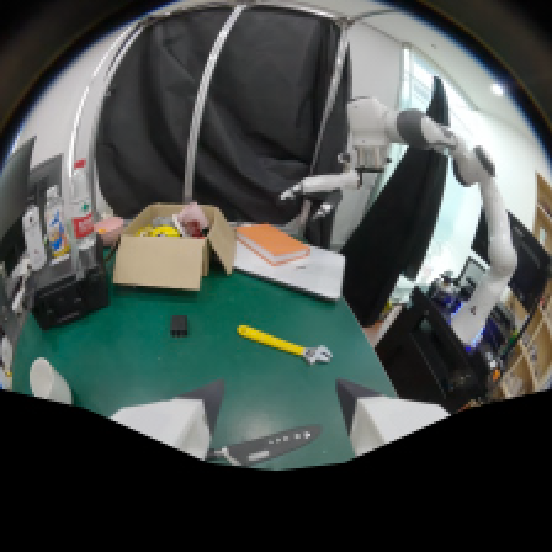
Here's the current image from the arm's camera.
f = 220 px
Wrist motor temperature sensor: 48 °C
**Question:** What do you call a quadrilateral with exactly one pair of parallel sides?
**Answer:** A trapezoid (or trapezium)

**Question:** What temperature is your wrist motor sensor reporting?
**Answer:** My wrist motor sensor is reporting 48 °C.

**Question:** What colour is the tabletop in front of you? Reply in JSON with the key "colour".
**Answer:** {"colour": "green"}

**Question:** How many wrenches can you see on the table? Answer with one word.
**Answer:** One

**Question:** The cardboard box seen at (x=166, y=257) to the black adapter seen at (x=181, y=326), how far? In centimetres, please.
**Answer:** ~17.2 centimetres

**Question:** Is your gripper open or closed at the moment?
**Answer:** It is open

